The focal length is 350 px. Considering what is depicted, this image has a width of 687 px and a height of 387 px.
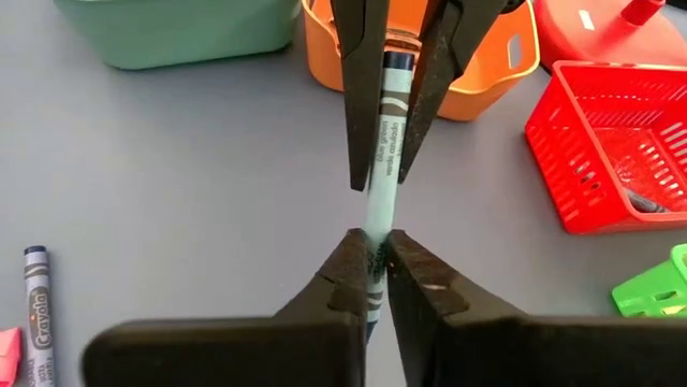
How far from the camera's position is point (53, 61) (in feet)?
0.756

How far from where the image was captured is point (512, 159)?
258 millimetres

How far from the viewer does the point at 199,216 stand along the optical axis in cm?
19.8

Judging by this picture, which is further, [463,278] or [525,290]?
[525,290]

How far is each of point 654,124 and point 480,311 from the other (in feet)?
1.117

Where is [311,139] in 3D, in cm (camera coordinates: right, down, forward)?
(-2.1, -3.7, 23.6)

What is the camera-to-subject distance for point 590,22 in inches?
12.38

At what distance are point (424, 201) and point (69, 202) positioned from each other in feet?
0.677

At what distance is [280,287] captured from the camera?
0.188m

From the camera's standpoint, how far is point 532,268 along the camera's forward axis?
21.9 centimetres

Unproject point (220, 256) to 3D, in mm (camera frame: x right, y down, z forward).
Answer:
(-66, 33, 190)

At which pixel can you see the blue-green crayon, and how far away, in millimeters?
[378, 161], 98 millimeters

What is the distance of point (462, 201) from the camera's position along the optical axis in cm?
23.3

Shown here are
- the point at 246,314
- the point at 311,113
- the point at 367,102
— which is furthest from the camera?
the point at 311,113

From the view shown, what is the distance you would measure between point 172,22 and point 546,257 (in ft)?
0.898

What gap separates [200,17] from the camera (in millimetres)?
209

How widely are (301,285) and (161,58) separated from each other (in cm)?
17.2

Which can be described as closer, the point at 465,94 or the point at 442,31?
the point at 442,31

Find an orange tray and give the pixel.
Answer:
(488, 75)
